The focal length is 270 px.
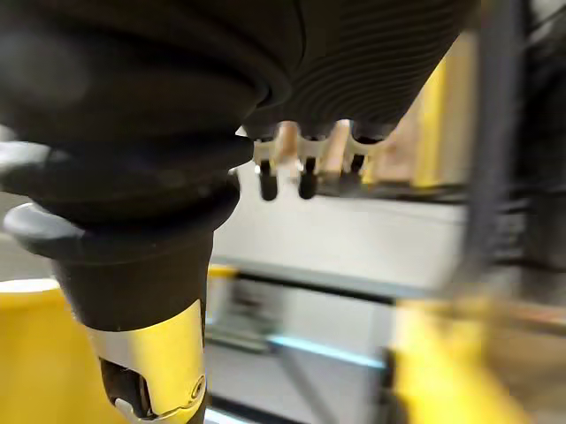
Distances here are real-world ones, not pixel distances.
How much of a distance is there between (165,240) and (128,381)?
0.055 m

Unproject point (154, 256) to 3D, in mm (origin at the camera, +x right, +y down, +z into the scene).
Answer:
(-30, 8, 64)

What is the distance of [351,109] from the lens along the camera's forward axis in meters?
0.086

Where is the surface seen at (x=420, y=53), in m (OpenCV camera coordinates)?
(0.035, -0.042, 0.066)

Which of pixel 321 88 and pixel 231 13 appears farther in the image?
pixel 321 88

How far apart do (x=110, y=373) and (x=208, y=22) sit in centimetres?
9.9

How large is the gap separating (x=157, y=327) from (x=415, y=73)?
102 mm

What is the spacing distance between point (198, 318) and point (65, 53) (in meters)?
0.077

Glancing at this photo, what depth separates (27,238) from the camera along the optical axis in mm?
59

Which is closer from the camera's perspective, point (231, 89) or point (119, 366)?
point (231, 89)

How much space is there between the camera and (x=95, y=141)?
0.048m

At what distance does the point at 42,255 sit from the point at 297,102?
0.079 m

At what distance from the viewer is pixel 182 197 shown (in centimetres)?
6.2

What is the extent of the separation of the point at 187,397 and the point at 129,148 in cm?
8.9

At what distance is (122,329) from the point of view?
7.4 cm

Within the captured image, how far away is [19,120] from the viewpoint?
0.047m

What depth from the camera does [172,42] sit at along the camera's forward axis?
0.141ft

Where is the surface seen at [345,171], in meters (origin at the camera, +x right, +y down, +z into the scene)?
(0.033, -0.026, 0.133)

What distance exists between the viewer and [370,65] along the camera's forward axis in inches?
2.69

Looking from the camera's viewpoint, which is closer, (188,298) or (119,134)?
(119,134)

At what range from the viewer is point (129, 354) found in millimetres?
78
